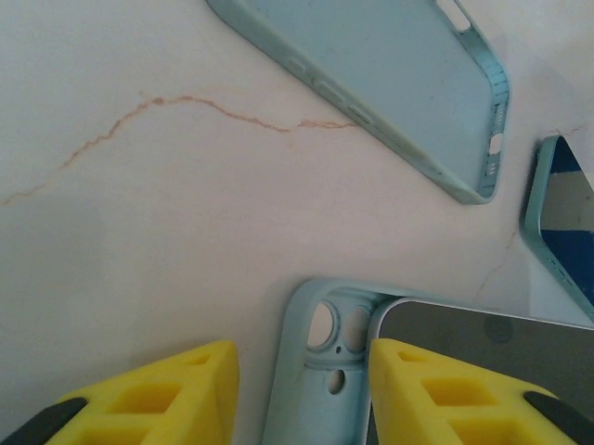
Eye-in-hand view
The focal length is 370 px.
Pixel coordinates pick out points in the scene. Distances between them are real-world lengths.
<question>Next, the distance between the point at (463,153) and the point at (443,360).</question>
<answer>0.117 m</answer>
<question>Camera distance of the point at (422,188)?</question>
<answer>0.148 m</answer>
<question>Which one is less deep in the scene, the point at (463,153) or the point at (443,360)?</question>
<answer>the point at (443,360)</answer>
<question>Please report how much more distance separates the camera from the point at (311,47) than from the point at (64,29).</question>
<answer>0.037 m</answer>
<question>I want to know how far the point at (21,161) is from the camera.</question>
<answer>0.072 m</answer>
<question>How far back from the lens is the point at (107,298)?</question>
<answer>0.080 m</answer>
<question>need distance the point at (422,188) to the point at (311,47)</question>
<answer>0.071 m</answer>
